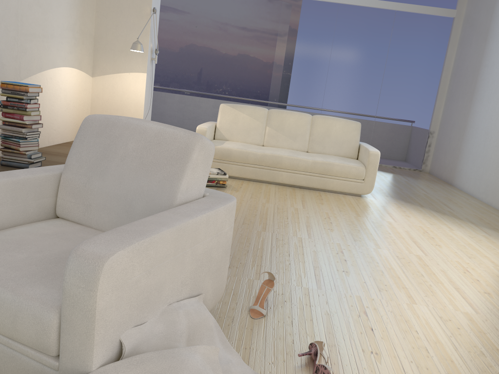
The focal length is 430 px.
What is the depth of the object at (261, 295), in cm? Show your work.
Endpoints: (268, 271), (255, 319)
True size: about 24.5 cm
Size in the image = sqrt((268 - 255)^2 + (319 - 271)^2) = 50 px
Depth = focal length * true size / size in the image = 430 * 24.5 / 50 = 210.7 cm
